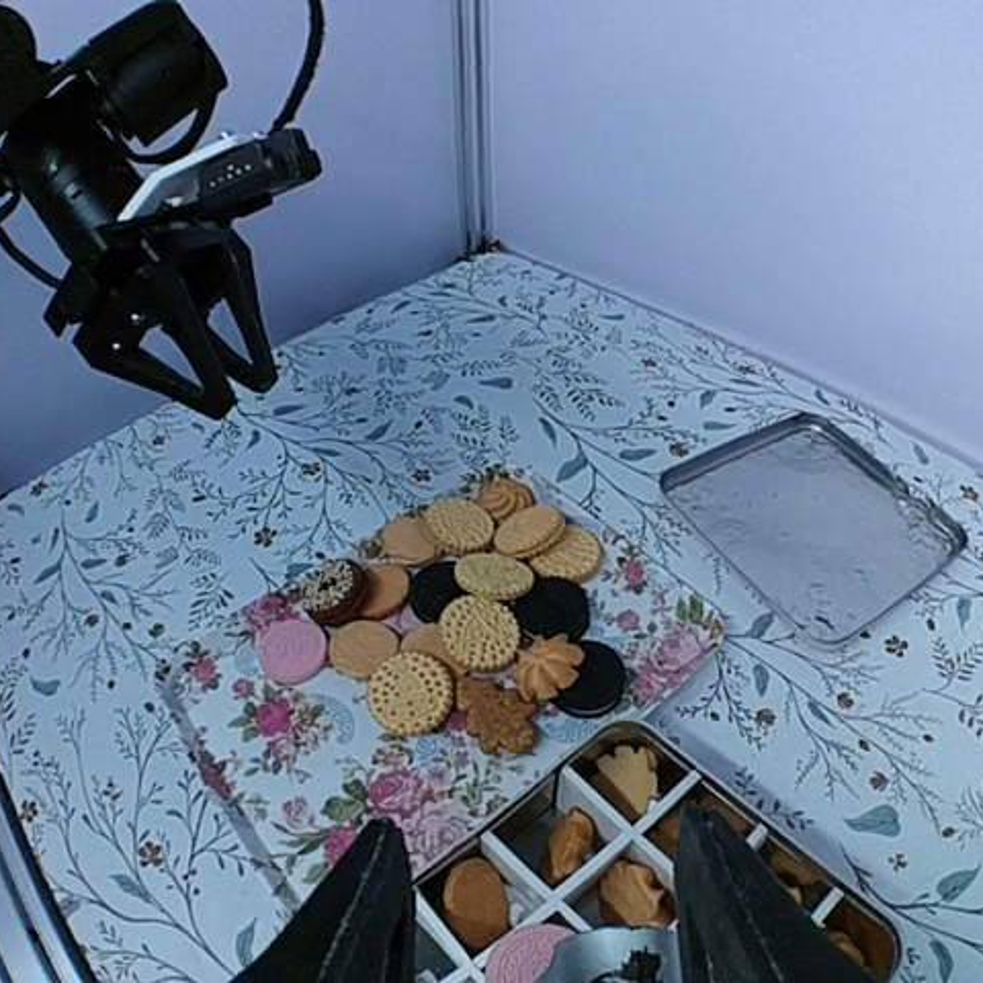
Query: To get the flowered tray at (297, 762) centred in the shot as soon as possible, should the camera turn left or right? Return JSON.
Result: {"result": "left"}
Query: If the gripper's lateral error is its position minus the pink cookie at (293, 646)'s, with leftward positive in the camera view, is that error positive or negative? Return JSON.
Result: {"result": "negative"}
